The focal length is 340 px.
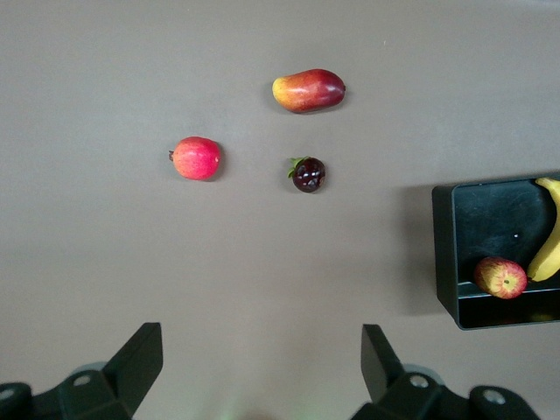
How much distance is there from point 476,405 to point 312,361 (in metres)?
0.636

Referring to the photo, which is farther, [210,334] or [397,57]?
[210,334]

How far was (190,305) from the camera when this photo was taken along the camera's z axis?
67.3 centimetres

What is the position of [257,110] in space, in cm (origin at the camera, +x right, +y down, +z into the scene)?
(-4.5, -18.7, 61.3)

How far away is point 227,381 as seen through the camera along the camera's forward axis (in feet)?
2.278

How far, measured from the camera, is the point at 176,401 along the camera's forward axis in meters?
0.705

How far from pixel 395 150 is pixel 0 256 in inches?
31.38

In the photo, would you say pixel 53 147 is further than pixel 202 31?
Yes

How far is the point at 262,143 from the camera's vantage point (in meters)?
0.622

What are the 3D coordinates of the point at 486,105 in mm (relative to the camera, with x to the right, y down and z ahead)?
(362, -193, 598)

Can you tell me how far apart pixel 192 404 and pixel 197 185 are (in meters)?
0.458

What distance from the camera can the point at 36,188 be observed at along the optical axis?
650 mm

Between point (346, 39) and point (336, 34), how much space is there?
0.067ft

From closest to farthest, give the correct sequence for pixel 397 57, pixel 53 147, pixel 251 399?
pixel 397 57, pixel 53 147, pixel 251 399

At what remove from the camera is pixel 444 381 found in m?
0.678

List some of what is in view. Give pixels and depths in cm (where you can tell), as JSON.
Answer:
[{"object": "banana", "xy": [549, 245]}, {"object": "red round fruit", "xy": [198, 157], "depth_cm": 56.6}, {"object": "box", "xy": [451, 255], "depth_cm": 55.3}, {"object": "apple", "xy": [500, 278], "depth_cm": 57.5}]

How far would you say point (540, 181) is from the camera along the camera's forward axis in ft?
1.975

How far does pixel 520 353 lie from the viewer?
66.4 centimetres
